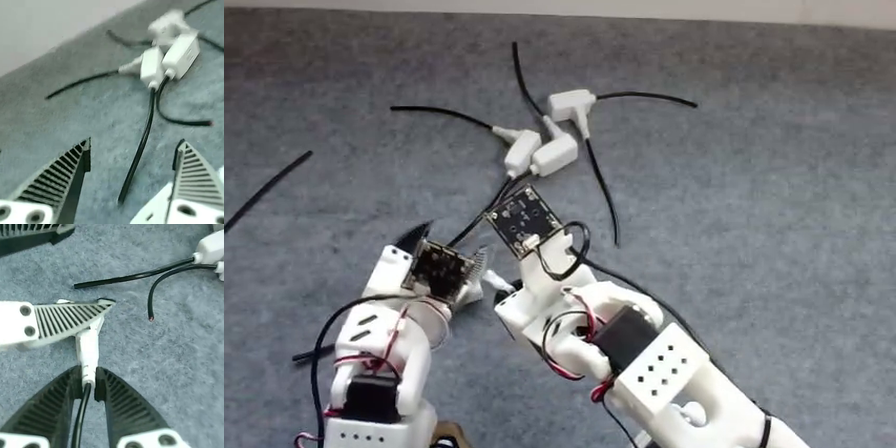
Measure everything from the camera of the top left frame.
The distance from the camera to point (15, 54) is 0.479 m.
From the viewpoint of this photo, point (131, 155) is 0.220 m away.
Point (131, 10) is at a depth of 0.435 m.
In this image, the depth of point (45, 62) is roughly 0.423 m.
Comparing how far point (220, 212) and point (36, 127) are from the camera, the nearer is point (220, 212).
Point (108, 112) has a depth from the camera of 0.271 m.
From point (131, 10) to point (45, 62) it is 0.204 m.
